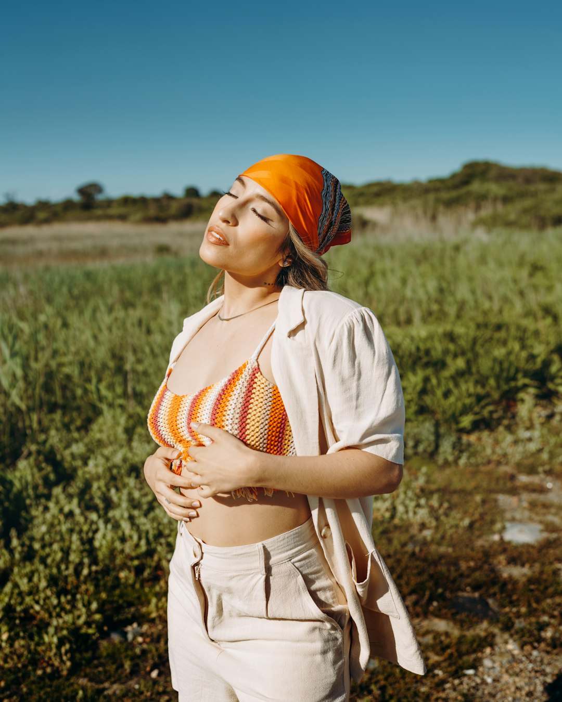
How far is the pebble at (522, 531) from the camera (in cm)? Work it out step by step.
Opposite edges: (502, 534), (542, 535)
True size ≈ 26.0 cm
Apparent size = sqrt((542 - 502)^2 + (535 - 534)^2) = 40 px
Focal length ≈ 570 px
Distance from the camera = focal length * true size / apparent size = 570 * 26.0 / 40 = 370.5 cm
